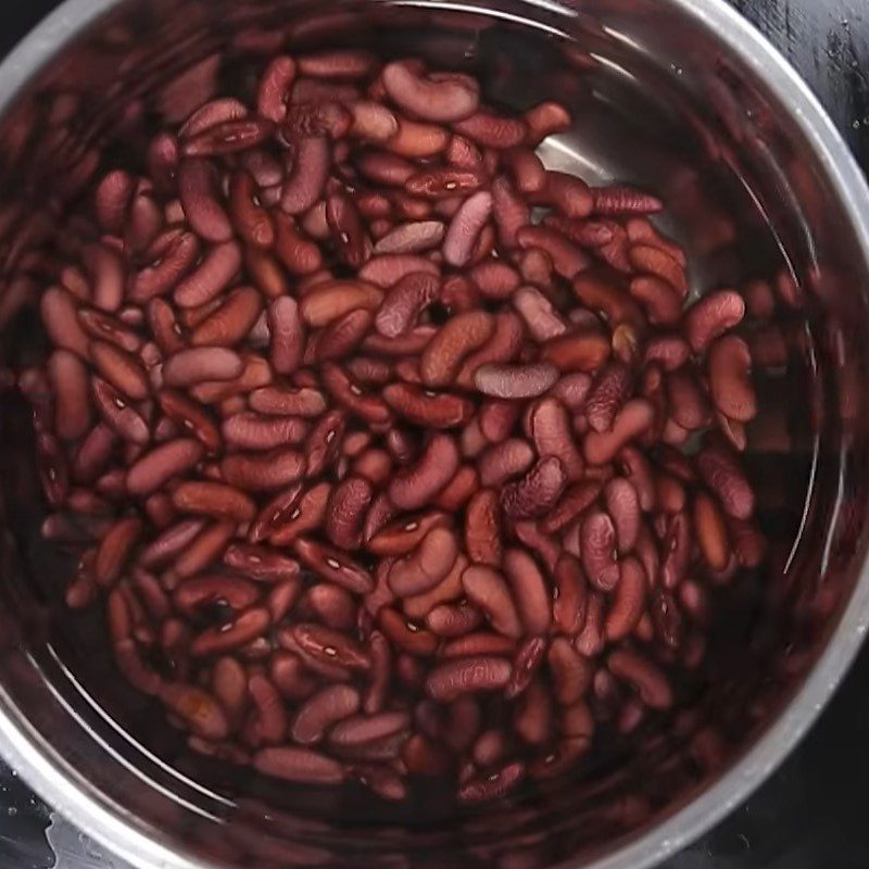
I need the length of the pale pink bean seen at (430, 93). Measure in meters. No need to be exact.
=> The span of the pale pink bean seen at (430, 93) along its longest direction is 0.02 m.
